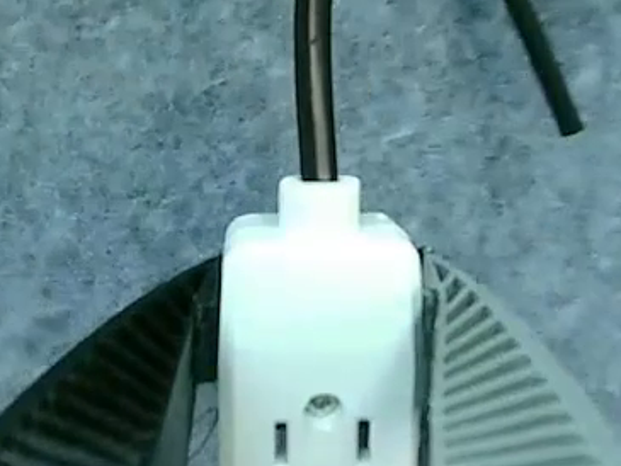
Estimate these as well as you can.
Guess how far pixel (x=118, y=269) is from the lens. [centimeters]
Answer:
That's 14.7 centimeters.
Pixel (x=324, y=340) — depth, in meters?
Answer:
I'd say 0.115 meters.
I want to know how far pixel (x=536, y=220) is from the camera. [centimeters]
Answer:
About 14.1 centimeters.
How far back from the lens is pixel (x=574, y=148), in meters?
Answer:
That's 0.137 meters.
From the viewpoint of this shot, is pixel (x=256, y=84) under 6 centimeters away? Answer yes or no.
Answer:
No
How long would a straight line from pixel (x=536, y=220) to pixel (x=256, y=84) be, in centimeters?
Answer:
Looks like 5.6 centimeters.
